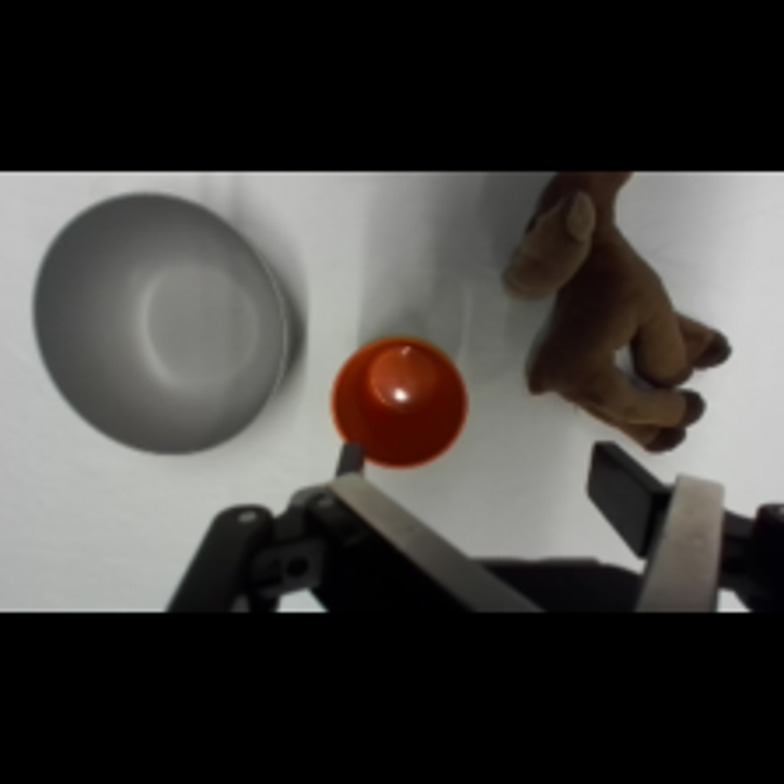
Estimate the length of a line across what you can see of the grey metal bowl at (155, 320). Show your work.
True span ≈ 17.2 cm
Edges: (76, 408), (244, 240)
Apparent span = √((244 − 76)² + (408 − 240)²) = 238 px
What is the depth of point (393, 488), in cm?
36.5
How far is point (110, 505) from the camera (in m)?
0.382
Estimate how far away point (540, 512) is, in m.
0.363
